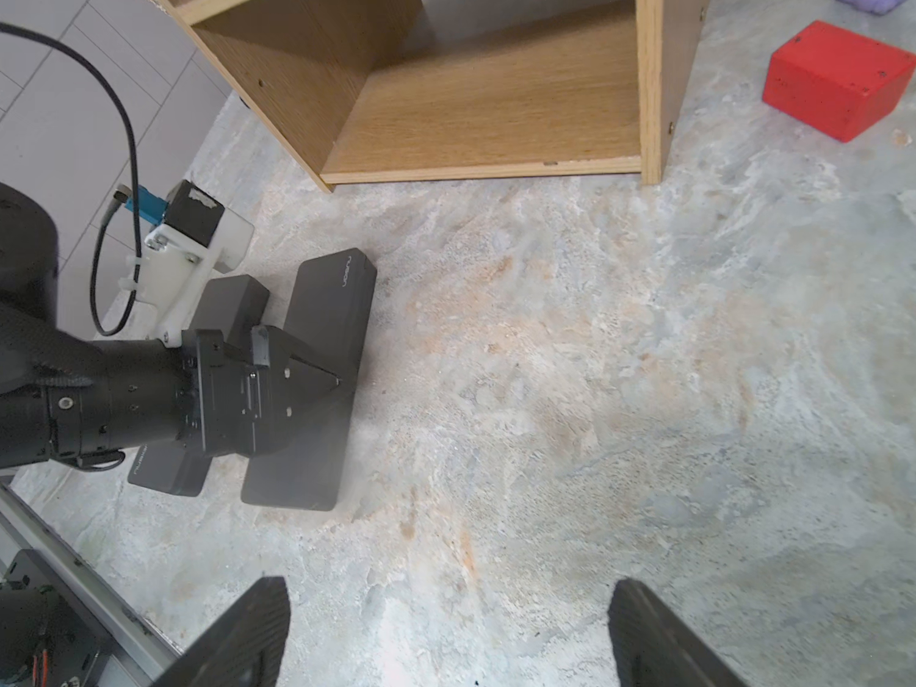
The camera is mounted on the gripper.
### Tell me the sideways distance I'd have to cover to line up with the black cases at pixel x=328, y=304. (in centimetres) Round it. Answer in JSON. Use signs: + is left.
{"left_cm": 11}

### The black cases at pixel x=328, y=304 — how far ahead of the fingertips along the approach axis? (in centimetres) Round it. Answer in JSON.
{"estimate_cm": 26}

